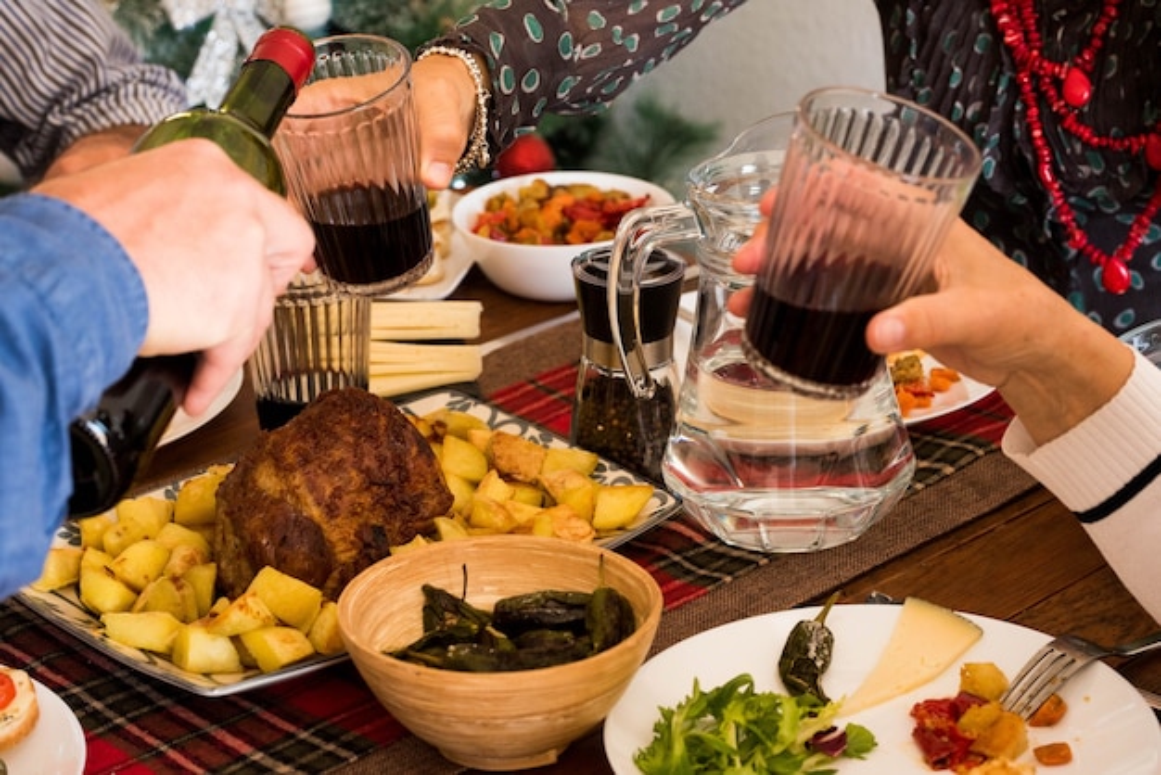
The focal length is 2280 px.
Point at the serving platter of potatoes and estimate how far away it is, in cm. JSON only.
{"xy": [282, 614], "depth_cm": 127.1}
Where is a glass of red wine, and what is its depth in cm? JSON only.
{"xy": [852, 232], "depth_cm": 107.6}
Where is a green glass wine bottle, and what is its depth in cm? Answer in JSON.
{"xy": [169, 377], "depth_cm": 106.8}
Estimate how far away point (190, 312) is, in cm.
101.8
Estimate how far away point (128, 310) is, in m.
0.99
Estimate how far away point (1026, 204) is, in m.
1.73
